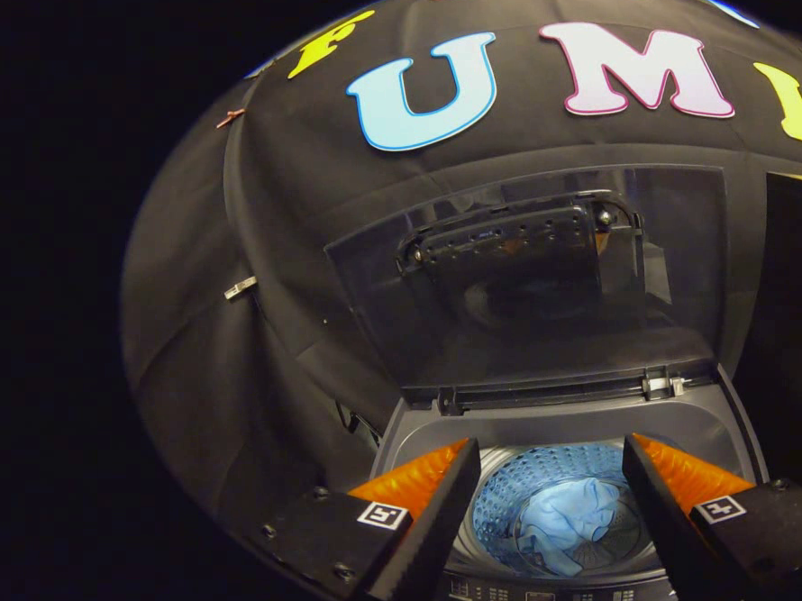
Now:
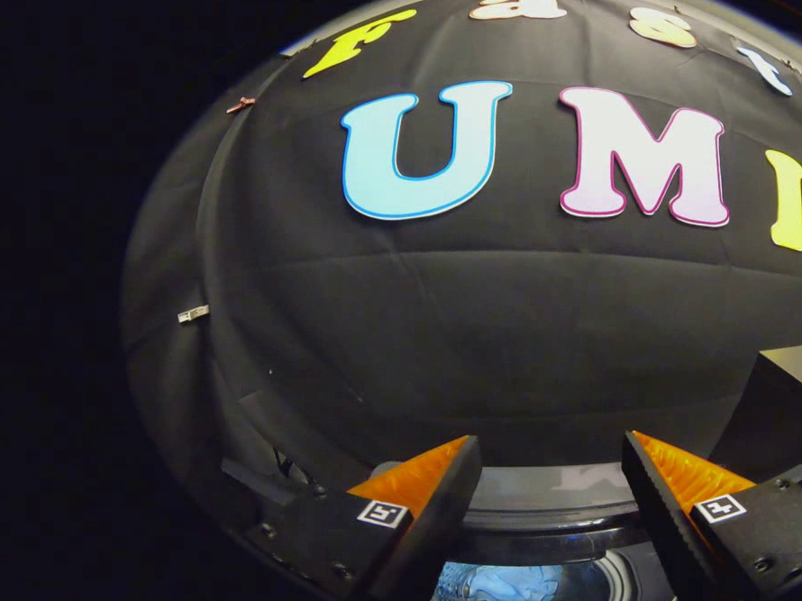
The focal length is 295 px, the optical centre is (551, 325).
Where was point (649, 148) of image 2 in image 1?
[636, 60]
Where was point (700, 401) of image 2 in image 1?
[746, 292]
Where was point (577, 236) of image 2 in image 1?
[589, 131]
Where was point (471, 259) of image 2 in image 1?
[495, 165]
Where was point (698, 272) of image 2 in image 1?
[716, 158]
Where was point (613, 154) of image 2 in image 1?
[603, 66]
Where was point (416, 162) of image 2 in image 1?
[426, 101]
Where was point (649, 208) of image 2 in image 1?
[651, 103]
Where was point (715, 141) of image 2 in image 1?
[698, 53]
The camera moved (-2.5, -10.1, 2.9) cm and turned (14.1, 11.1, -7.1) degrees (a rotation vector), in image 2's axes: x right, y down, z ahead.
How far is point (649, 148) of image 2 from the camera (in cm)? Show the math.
Same point in image 1: (636, 60)
Lens distortion: too large to triangulate
Depth ~ 43.1 cm
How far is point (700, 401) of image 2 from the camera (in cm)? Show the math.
Same point in image 1: (746, 292)
Lens distortion: too large to triangulate
Depth ~ 65.6 cm
